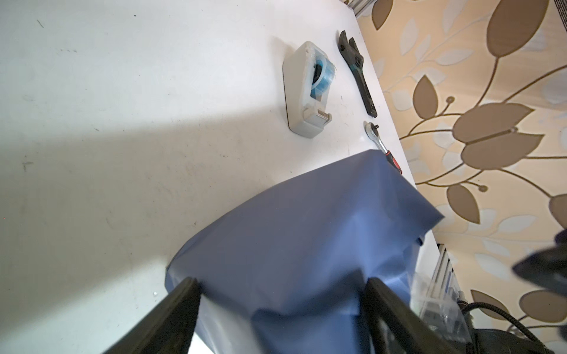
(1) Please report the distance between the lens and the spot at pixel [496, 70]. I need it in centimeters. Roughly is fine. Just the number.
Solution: 46
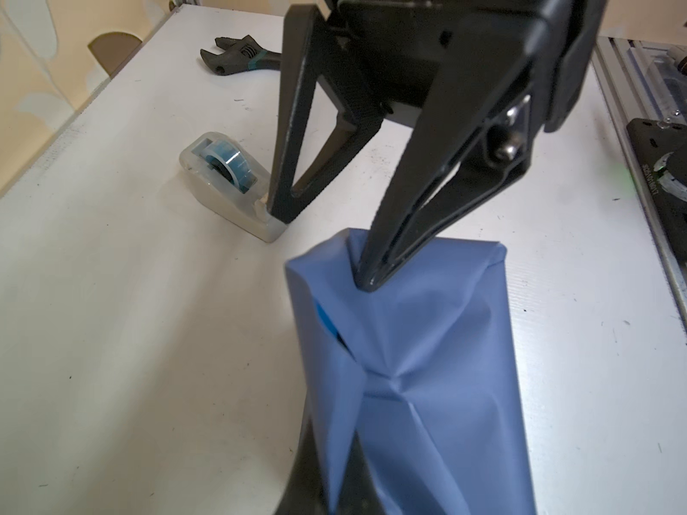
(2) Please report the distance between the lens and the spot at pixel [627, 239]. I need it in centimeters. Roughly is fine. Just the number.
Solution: 31
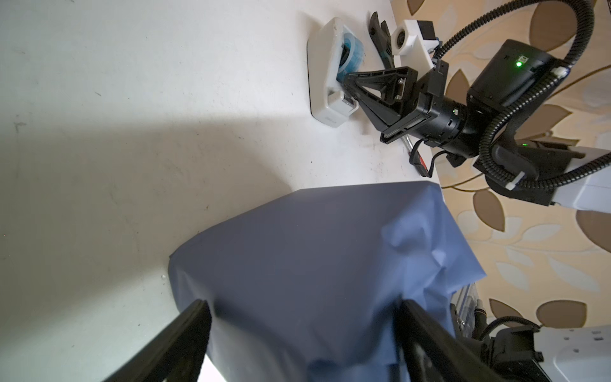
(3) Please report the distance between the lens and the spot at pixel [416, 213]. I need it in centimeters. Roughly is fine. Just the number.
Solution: 11
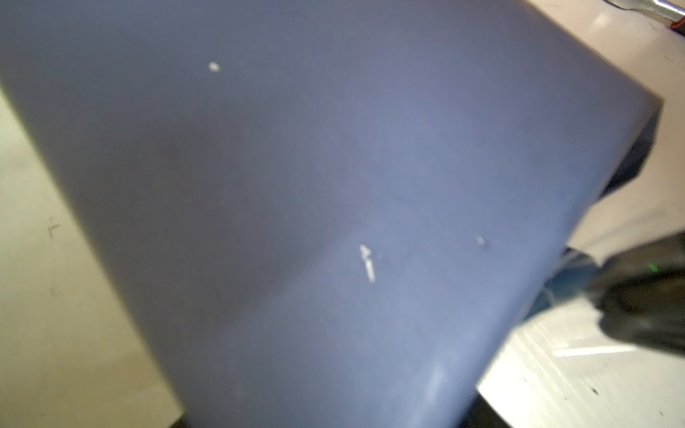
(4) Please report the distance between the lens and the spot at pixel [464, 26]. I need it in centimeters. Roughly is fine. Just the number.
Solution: 7
